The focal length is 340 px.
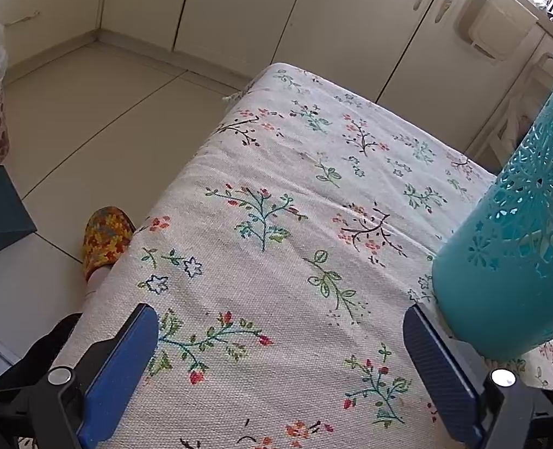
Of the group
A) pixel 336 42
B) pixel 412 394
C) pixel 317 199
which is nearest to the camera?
pixel 412 394

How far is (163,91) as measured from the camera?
1.011m

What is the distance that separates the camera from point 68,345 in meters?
0.108

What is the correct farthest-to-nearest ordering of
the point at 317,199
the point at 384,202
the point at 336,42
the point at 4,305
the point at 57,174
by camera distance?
the point at 336,42 > the point at 57,174 > the point at 4,305 > the point at 384,202 > the point at 317,199

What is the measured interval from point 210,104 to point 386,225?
962 millimetres

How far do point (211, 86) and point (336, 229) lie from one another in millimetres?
1077

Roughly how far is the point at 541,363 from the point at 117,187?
798mm

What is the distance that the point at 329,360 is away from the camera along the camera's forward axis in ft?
0.468

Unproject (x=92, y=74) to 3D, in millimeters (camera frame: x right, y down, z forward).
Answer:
(-639, -514, 949)

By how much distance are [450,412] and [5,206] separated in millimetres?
788

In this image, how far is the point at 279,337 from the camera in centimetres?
14.2

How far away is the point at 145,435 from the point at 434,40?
1097mm

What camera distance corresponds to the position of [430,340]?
9.1 cm

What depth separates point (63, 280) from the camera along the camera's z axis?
527mm

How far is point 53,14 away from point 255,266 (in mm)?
1196

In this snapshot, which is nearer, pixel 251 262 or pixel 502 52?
pixel 251 262

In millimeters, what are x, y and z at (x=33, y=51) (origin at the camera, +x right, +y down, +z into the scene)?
(-820, -573, 790)

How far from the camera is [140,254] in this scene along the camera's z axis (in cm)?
14.2

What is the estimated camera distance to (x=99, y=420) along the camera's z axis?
6.5 centimetres

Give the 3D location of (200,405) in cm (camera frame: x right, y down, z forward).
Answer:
(-2.8, 6.7, 10.9)

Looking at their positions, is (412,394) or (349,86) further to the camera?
(349,86)

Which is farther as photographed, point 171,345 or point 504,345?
point 504,345

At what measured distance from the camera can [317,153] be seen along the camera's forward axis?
0.245 m
